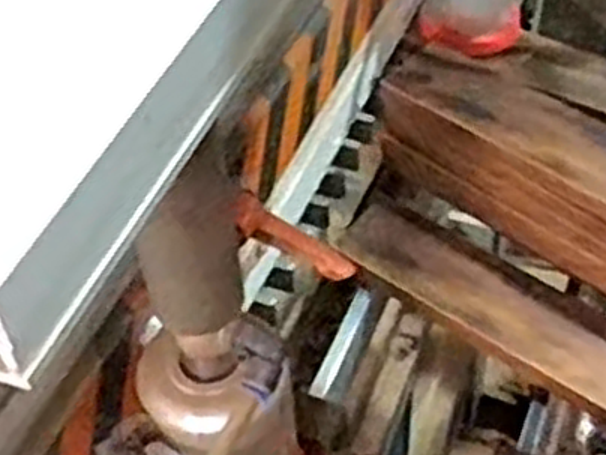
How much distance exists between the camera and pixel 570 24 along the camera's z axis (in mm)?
1881

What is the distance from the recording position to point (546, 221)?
2.125 feet

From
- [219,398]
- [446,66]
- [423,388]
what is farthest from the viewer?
[423,388]

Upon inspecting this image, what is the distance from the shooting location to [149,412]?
44.2 cm

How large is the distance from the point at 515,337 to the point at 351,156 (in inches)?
8.52

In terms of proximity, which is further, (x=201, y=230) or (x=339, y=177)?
(x=339, y=177)

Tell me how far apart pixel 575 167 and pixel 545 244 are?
6.0 cm

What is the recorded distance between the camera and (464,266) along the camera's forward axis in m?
0.66

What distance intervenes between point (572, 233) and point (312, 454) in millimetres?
220

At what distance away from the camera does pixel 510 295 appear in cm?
63.6

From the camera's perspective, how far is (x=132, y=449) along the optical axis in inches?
17.13

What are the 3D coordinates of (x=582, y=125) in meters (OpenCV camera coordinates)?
(0.182, -0.066, 0.647)

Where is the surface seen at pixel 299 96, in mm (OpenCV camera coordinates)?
(-2, -82, 634)

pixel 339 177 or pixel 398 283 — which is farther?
pixel 339 177

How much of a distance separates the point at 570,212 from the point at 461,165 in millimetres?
87

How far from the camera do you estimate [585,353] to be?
0.60 m

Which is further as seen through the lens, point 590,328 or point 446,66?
point 446,66

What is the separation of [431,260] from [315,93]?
0.13 metres

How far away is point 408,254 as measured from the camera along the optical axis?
662 mm

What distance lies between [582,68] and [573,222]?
208mm

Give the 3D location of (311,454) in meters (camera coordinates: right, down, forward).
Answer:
(0.005, 0.127, 0.563)

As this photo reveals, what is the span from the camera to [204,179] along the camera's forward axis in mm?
353

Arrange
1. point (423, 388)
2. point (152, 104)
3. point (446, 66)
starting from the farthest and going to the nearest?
point (423, 388) > point (446, 66) > point (152, 104)
